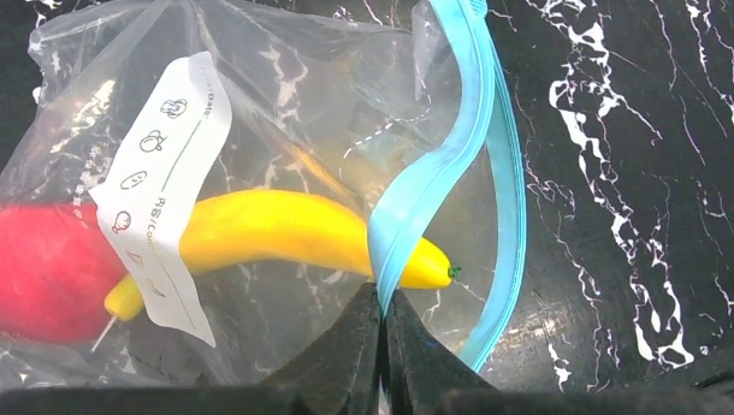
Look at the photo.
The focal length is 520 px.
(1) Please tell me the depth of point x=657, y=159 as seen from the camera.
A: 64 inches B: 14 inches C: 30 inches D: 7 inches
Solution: B
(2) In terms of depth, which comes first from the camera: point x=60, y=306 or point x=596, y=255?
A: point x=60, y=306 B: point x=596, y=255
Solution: A
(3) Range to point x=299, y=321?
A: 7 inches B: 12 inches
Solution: B
